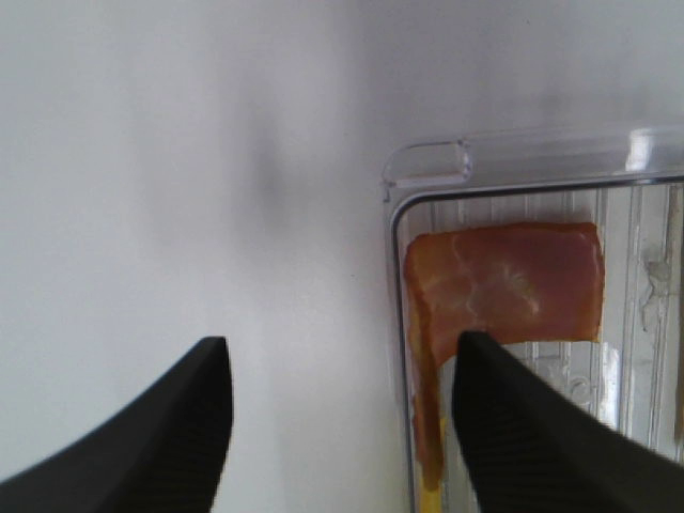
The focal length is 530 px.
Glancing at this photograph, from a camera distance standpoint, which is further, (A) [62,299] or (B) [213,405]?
(A) [62,299]

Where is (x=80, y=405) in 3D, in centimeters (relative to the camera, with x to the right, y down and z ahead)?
(-9.7, 6.5, 20.0)

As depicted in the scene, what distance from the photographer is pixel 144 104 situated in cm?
17.3

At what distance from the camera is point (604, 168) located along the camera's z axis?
174mm

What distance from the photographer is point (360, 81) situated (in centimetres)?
16.9

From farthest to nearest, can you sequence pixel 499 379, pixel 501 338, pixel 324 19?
1. pixel 501 338
2. pixel 324 19
3. pixel 499 379

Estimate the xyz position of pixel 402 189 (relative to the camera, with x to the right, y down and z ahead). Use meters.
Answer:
(0.021, -0.015, 0.177)

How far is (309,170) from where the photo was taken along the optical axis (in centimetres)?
17.7

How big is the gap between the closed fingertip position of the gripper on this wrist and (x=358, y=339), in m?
0.07

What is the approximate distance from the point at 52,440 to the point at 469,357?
17.6cm

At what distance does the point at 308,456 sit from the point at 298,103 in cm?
13.2

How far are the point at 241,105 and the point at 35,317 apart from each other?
0.353 feet

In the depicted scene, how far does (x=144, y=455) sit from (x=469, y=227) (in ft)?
0.43

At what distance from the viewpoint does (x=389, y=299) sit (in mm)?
187

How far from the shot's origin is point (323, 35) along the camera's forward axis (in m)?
0.17

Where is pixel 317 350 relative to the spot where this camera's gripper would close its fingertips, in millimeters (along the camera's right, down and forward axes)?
(-8, 11, 72)

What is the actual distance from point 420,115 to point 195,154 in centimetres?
7.6

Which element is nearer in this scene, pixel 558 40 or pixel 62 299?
pixel 558 40

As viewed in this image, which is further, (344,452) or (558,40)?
(344,452)

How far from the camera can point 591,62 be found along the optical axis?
0.547 ft

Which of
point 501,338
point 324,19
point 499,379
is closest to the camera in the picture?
point 499,379

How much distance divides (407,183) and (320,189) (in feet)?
0.10

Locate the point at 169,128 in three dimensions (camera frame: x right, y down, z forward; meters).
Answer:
(-0.056, -0.034, 0.174)

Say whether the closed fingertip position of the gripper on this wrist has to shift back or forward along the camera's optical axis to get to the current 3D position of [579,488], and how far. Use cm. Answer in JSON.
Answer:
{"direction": "back", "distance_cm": 5.6}

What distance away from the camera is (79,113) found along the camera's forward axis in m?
0.17

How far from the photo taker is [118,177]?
17.9 cm

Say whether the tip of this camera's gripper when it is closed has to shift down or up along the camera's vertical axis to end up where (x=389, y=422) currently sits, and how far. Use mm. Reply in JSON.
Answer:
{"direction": "down", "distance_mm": 40}
